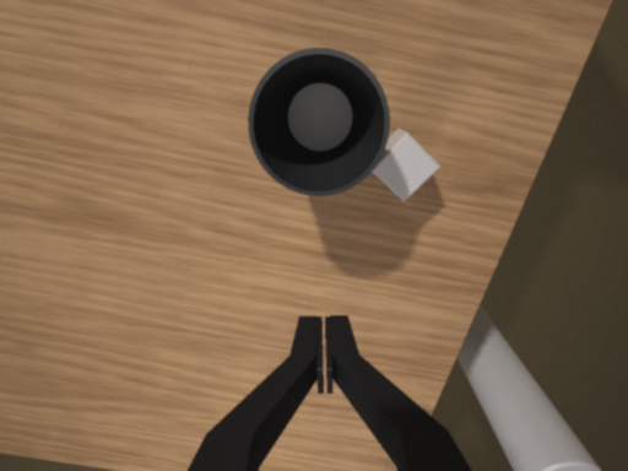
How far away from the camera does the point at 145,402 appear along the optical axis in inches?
15.93

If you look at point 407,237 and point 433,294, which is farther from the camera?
point 433,294

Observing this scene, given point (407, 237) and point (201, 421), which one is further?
point (201, 421)

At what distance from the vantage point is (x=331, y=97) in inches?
10.64

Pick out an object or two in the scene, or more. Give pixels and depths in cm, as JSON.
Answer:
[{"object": "cup", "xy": [319, 122], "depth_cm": 27.7}, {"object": "block", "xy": [405, 164], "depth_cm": 25.6}]

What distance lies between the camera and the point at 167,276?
1.114 feet

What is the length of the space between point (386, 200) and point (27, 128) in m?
0.31

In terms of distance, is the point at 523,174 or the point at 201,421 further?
the point at 201,421

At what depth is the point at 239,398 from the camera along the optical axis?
1.304 feet

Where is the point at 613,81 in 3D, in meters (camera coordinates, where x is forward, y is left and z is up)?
(0.830, -0.717, 0.368)

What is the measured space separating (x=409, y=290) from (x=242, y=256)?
164 millimetres

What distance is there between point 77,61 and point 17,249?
190mm

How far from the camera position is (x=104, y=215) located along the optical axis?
1.040ft

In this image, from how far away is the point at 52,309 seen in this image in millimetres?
358

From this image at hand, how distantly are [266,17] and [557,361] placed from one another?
1.35 metres

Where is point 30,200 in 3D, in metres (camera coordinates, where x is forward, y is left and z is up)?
(0.314, 0.257, 0.032)

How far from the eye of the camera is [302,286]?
0.34 meters

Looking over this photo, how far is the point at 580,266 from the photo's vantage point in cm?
101.6
